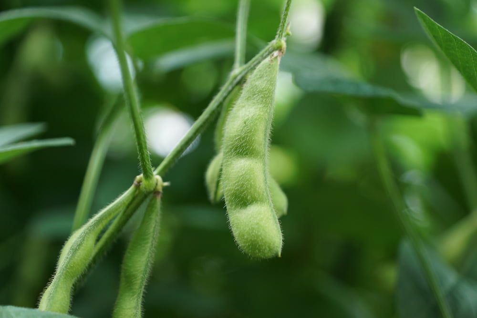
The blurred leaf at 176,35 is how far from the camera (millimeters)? Its depth is about 301 millimeters.
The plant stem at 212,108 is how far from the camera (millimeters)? Its depth is about 219 millimeters.
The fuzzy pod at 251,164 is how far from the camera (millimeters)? Its depth is about 206 millimeters.
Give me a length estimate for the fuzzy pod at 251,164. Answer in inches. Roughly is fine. That's around 2 inches.
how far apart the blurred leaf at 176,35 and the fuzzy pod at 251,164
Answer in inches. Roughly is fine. Estimated: 4 inches.
